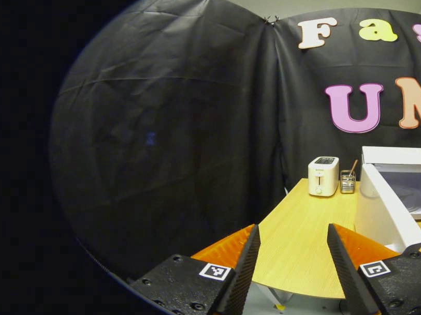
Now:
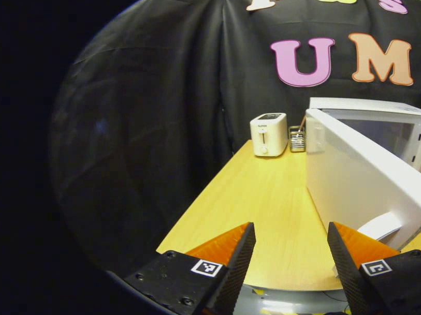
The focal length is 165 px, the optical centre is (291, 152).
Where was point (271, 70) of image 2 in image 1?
[325, 113]
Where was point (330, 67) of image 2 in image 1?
[379, 114]
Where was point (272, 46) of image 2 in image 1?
[326, 90]
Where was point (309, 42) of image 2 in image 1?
[360, 88]
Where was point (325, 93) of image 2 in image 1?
[374, 139]
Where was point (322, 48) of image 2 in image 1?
[372, 95]
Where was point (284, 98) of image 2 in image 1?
[337, 142]
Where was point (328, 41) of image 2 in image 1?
[377, 87]
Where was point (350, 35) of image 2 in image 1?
[396, 80]
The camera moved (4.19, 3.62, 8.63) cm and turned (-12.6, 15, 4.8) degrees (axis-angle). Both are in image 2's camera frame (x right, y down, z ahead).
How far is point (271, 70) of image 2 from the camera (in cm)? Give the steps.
In image 1: (325, 113)
Lens distortion: too large to triangulate
Estimated depth ≈ 71.6 cm
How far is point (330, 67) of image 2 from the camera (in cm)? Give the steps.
In image 1: (379, 114)
Lens distortion: too large to triangulate
Estimated depth ≈ 66.6 cm
